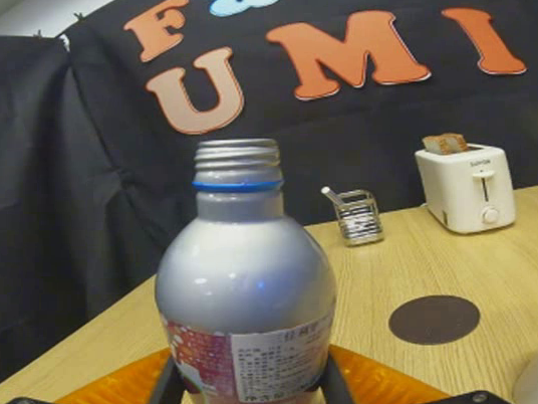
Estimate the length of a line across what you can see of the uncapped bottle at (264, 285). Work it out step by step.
Physical size ≈ 6.1 cm
Opposite edges: (160, 314), (330, 267)
Size in the image = √((330 − 160)² + (314 − 267)²) = 176 px
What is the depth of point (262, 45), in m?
0.83
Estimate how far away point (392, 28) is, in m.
0.64
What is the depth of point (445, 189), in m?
0.48
